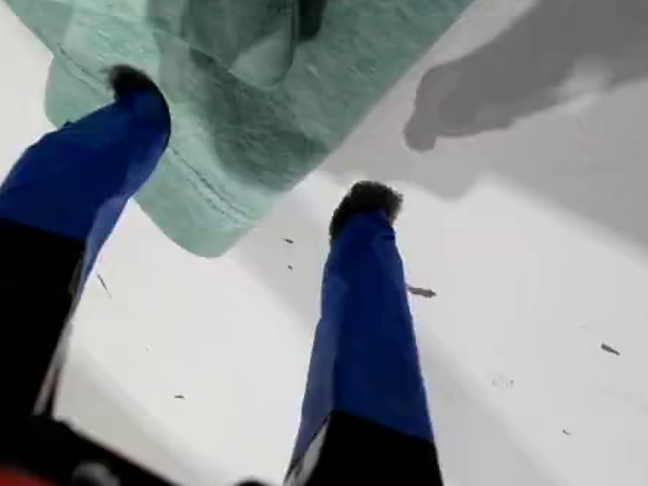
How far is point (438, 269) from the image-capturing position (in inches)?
7.29

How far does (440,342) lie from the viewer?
19.9 centimetres

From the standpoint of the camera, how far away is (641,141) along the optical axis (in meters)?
0.143

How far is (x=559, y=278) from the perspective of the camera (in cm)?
16.9

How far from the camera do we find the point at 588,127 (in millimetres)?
147

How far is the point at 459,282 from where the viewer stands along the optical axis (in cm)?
18.4

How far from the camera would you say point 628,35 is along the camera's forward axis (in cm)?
13.2

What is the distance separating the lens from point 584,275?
0.165 m

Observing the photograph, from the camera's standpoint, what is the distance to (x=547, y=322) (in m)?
0.177

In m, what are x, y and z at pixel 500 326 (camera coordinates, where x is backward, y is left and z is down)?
(-0.186, -0.046, 0.022)
